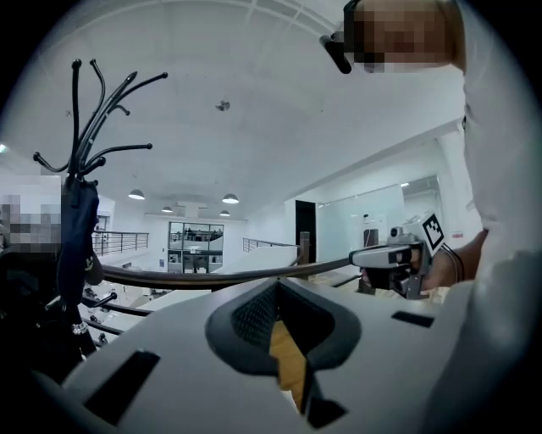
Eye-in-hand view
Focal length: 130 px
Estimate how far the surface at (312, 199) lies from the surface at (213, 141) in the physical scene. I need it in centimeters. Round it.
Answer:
I get 345 centimeters.
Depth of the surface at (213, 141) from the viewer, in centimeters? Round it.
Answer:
Maybe 277 centimeters.
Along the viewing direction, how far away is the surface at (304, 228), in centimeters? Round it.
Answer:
412 centimeters or so.
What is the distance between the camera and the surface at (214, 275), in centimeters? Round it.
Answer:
That's 59 centimeters.
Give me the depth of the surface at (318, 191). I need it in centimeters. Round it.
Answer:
Depth: 429 centimeters.
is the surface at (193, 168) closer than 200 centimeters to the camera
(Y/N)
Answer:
N
